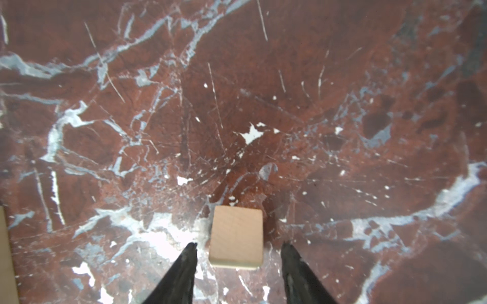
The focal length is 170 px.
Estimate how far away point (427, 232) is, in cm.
11.1
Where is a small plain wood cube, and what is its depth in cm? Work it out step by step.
Position in the image: (237, 229)
Opposite edges: (211, 235), (263, 239)
Size in the image = √((263 - 211)² + (239 - 235)²) = 52 px
Physical size ≈ 2.9 cm
Distance = focal length × physical size / size in the image = 170 × 2.9 / 52 = 9.5 cm
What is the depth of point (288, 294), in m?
0.09
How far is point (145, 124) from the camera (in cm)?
10.2
